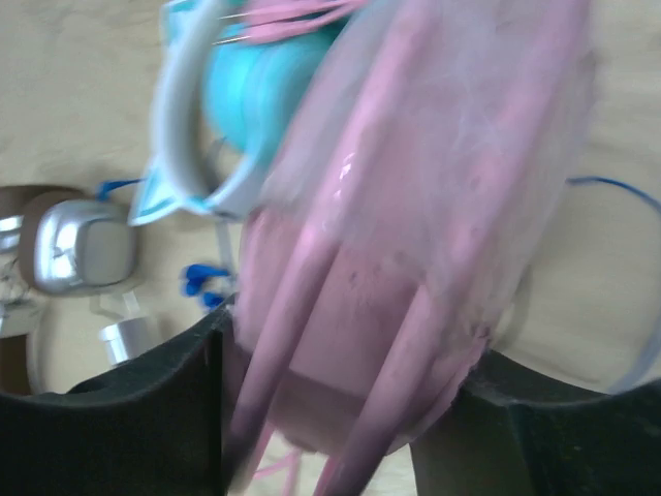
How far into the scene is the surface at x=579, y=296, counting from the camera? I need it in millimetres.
232 millimetres
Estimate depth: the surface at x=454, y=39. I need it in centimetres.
8.5 centimetres
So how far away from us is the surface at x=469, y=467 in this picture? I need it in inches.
2.9 inches
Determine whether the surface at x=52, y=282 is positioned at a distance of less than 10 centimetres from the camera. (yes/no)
no
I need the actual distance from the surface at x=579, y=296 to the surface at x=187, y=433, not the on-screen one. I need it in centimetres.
21.6 centimetres
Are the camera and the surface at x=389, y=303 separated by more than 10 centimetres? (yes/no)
no
